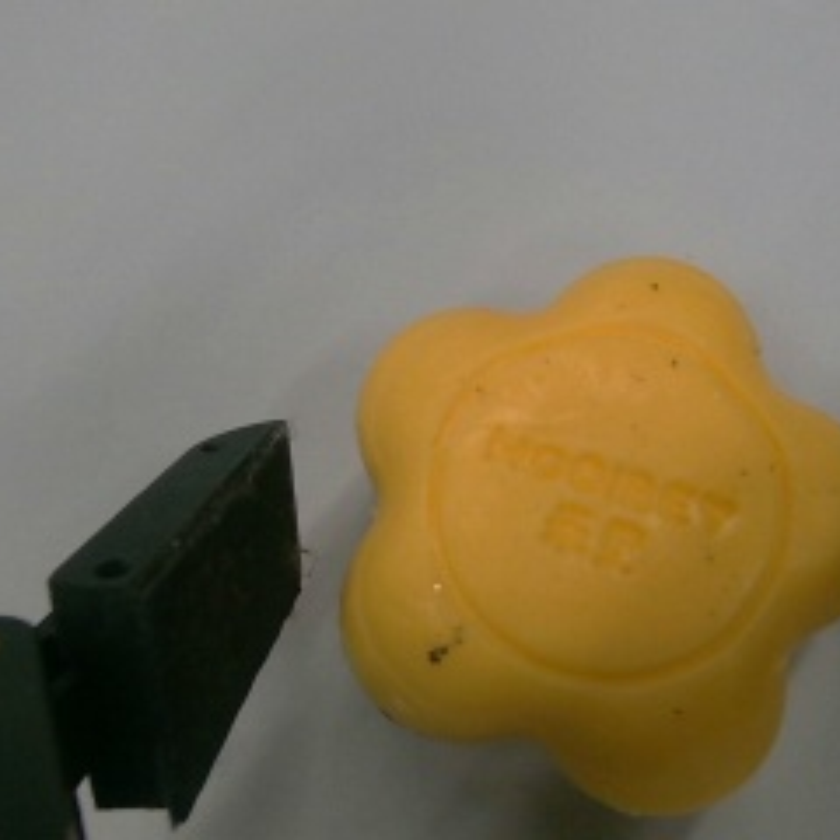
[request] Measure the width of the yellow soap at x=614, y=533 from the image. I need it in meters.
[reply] 0.059 metres
